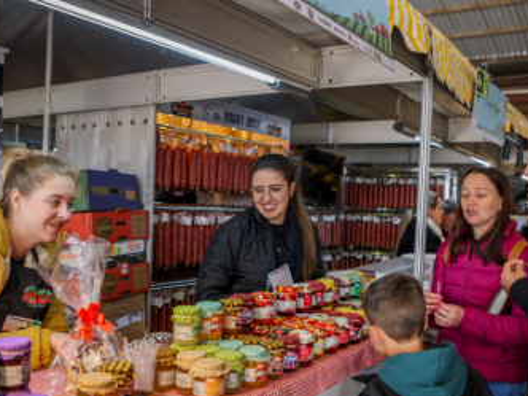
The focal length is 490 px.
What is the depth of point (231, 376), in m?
1.783
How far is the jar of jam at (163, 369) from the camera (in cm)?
177.5
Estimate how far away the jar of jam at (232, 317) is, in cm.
214.3
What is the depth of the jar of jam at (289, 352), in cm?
206.8
